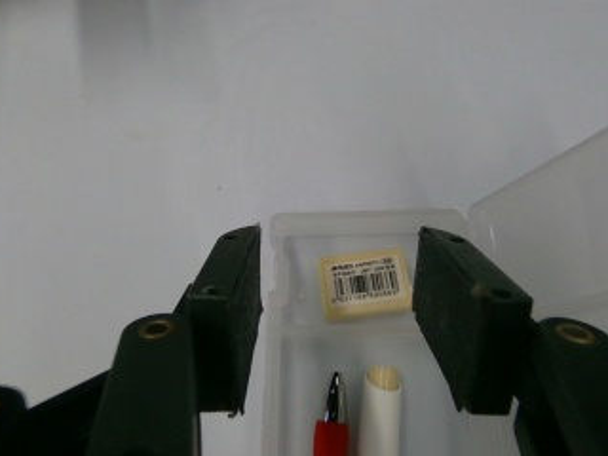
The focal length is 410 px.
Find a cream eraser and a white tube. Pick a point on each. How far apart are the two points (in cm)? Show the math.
Cream eraser: pixel (365, 282), depth: about 14.8 cm
White tube: pixel (382, 407), depth: about 13.5 cm
Offset across the image: about 4.0 cm
Depth offset = 14.8 - 13.5 = 1.3 cm
Straight-line distance = sqrt(offset across the image^2 + depth offset^2) = sqrt(4.0^2 + 1.3^2) = 4.2 cm
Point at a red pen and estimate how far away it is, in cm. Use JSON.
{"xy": [331, 428], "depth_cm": 13.3}
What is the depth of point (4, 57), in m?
0.228
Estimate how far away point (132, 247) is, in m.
0.177
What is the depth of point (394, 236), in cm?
16.9
